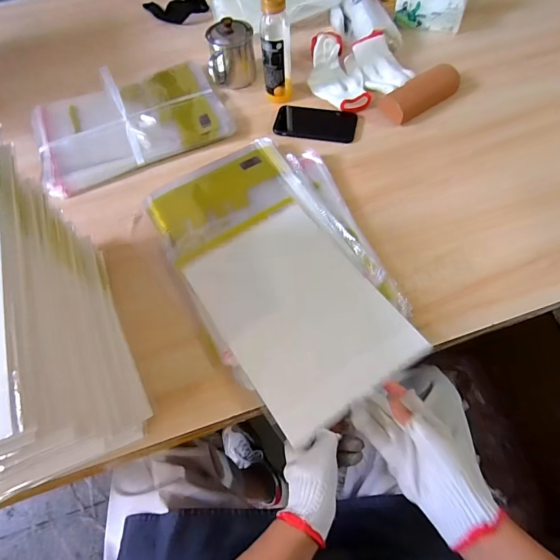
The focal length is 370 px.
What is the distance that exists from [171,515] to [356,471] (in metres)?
0.280

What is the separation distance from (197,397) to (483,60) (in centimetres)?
81.9

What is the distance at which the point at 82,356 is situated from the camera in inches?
15.02

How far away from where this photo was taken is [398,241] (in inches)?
22.56

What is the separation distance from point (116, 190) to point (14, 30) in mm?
605

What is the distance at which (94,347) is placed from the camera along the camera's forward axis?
41.8 centimetres

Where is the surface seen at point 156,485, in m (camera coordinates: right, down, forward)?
(-0.174, 0.289, 0.524)

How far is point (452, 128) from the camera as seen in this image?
0.657m

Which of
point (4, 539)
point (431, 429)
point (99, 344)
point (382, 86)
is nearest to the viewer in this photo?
point (431, 429)

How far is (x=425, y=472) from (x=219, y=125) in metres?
0.626

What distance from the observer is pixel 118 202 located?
62.4 centimetres

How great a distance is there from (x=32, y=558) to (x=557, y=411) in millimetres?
1457

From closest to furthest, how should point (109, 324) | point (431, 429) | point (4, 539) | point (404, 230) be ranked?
1. point (431, 429)
2. point (109, 324)
3. point (404, 230)
4. point (4, 539)

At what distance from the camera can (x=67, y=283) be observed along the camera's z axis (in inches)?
16.67

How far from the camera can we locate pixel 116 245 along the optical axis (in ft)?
1.898

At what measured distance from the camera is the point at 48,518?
1097mm

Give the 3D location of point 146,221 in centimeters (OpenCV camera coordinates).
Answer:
(-21.6, -9.4, 60.2)

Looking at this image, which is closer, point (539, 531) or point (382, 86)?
point (382, 86)

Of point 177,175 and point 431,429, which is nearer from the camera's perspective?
point 431,429

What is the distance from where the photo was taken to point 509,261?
21.21 inches

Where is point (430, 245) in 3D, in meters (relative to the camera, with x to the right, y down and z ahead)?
(0.228, -0.052, 0.564)

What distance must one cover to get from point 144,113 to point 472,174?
596 mm
